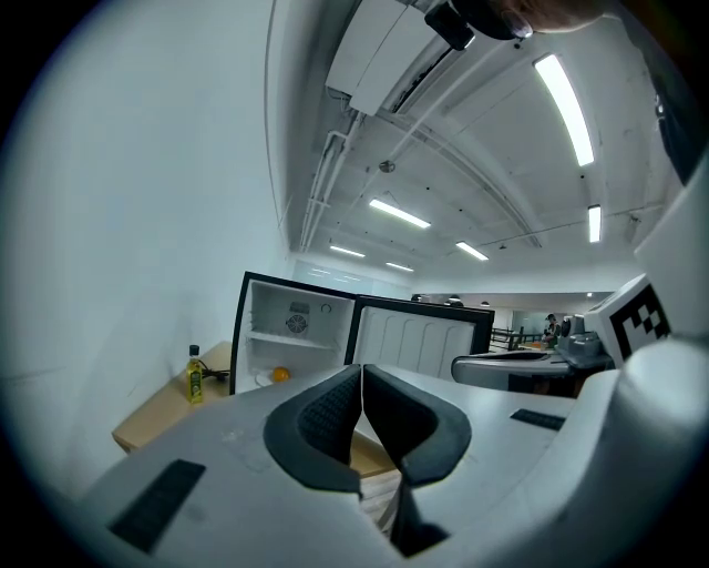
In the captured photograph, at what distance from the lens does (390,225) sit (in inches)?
162.47

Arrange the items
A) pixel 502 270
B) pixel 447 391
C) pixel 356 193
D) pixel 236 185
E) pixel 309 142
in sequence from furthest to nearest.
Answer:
1. pixel 502 270
2. pixel 356 193
3. pixel 309 142
4. pixel 236 185
5. pixel 447 391

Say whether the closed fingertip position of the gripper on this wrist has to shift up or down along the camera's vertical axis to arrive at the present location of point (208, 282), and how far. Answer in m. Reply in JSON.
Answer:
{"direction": "up", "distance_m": 0.055}

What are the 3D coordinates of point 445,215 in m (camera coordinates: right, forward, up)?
(1.927, 3.241, 1.451)

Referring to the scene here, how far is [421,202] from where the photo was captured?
305.3 cm

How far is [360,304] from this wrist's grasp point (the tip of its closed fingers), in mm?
423

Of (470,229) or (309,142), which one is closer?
(309,142)

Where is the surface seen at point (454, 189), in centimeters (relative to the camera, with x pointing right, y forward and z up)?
(171.7, 247.2, 164.4)

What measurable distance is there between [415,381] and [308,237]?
445.3cm

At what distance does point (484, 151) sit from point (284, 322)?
8.584ft

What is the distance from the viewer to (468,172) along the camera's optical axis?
1894mm

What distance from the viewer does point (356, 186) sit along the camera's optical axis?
3026 mm

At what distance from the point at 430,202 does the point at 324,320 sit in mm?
3291

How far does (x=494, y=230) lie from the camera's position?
3.140 m

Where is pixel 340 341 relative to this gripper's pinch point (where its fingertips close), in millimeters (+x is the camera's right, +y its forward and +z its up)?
(-77, 572, -194)

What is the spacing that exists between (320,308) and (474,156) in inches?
97.12

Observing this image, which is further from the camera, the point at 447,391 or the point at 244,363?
the point at 244,363

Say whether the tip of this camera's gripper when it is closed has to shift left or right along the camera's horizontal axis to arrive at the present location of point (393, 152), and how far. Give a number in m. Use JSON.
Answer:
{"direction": "right", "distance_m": 0.390}

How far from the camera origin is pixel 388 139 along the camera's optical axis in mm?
1891

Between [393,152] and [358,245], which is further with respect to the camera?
[358,245]

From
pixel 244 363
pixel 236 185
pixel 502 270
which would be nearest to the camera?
pixel 244 363

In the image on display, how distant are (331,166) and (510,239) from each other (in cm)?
431.9

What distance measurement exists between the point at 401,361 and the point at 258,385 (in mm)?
524

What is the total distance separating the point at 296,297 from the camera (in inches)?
27.56

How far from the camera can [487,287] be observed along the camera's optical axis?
432.3 cm

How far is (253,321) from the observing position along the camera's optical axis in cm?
55.0

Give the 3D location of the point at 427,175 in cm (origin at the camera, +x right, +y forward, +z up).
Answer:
(116.3, 238.5, 177.6)
